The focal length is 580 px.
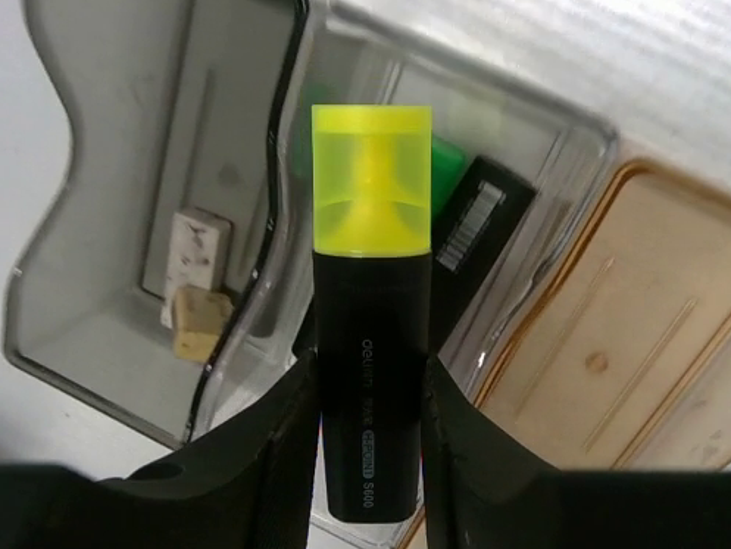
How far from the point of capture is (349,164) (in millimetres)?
119

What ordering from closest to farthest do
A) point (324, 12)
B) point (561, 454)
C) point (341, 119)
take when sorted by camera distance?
1. point (341, 119)
2. point (324, 12)
3. point (561, 454)

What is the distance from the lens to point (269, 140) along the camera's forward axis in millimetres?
221

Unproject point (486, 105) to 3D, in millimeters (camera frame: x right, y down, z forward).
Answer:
(41, -58, 197)

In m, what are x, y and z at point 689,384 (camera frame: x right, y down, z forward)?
(0.122, 0.041, 0.207)

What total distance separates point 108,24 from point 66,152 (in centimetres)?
6.0

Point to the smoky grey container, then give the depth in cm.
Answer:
(74, 118), 25.2 cm

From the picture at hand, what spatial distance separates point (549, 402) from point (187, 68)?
193 mm

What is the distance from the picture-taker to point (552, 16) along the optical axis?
18.2cm

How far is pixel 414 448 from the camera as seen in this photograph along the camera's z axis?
5.58 inches

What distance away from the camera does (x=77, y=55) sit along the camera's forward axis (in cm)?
24.0

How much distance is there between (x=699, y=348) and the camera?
0.662ft

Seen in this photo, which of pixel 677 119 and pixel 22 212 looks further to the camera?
pixel 22 212

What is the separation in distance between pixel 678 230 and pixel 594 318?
0.043 meters

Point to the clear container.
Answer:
(574, 133)

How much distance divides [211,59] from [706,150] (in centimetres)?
17.7

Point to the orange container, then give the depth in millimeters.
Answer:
[692,324], 200 millimeters

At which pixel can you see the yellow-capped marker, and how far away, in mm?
(371,206), 120 mm

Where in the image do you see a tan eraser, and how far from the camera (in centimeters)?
(196,321), 22.4 centimeters

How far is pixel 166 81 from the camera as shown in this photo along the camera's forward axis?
0.230 metres

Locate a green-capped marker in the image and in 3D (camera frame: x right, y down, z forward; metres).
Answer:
(449, 177), at (0.029, -0.033, 0.200)

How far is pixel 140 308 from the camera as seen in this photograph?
27.8cm

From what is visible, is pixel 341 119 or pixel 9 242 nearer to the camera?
pixel 341 119
